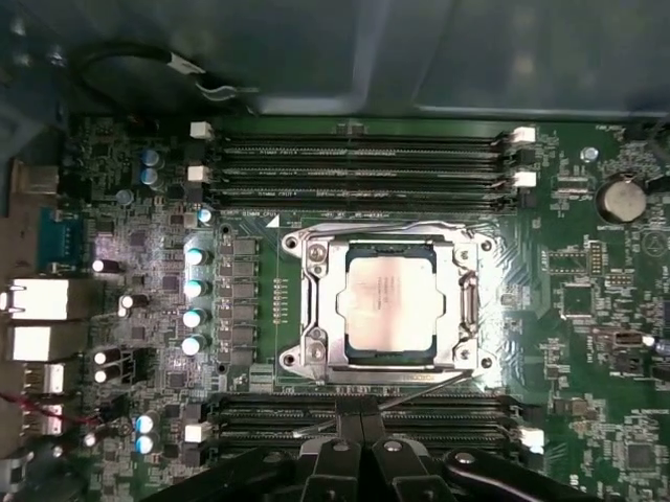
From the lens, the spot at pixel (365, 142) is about 20 centimetres away.
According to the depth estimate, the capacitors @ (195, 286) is 19 centimetres from the camera.
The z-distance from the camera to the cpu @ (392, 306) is 19 centimetres.
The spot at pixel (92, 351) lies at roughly 20 centimetres from the camera.
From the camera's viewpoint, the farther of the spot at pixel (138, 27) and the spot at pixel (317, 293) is the spot at pixel (317, 293).
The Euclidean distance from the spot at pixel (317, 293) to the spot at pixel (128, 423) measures 11 centimetres.
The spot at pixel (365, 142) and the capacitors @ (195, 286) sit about 10 centimetres from each other.
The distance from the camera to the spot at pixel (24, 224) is 18 centimetres.
